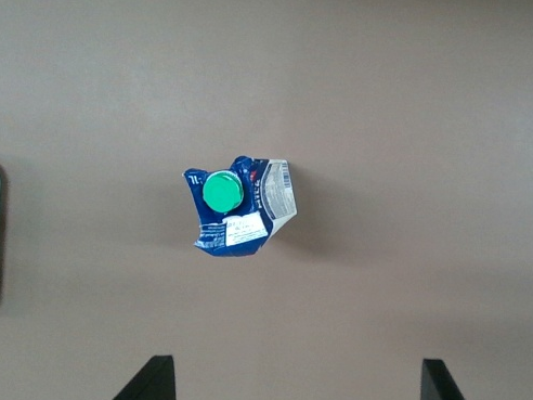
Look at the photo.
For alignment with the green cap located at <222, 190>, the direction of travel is left.
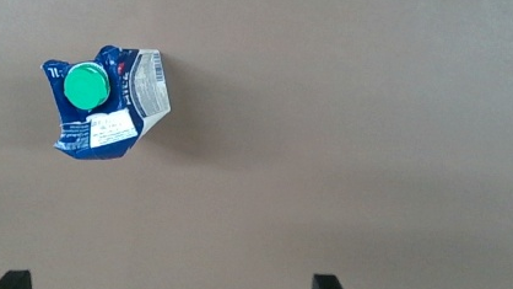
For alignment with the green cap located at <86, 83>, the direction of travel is left.
